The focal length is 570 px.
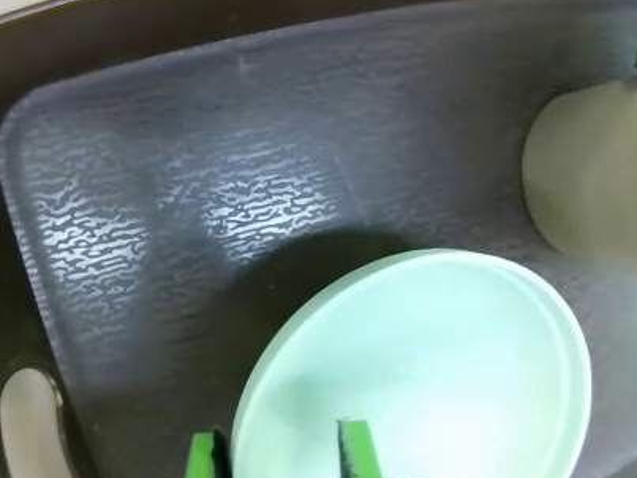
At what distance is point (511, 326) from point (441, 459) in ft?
0.16

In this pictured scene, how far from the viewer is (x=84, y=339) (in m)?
0.17

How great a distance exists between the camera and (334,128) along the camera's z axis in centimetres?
18.7

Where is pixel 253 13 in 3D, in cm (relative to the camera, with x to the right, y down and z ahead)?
(-1.9, -7.0, 16.8)

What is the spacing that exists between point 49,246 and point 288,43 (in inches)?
3.87

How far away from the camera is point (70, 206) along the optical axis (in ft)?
0.52

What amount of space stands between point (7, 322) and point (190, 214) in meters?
0.07

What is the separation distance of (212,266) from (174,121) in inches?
1.85

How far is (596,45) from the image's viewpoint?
0.22 metres

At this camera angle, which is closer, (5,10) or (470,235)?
(5,10)

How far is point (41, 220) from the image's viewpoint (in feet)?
0.51

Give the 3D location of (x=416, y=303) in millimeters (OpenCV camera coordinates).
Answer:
(29, 19, 167)

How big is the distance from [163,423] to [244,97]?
109mm

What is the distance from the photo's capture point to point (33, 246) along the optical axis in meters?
0.16

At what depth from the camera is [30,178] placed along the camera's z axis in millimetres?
153

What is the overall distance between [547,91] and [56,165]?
0.605ft

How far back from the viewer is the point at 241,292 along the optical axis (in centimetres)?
18.2

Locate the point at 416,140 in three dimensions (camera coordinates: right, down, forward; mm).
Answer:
(35, -34, 197)

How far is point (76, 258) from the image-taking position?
162 millimetres

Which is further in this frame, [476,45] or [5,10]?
[476,45]
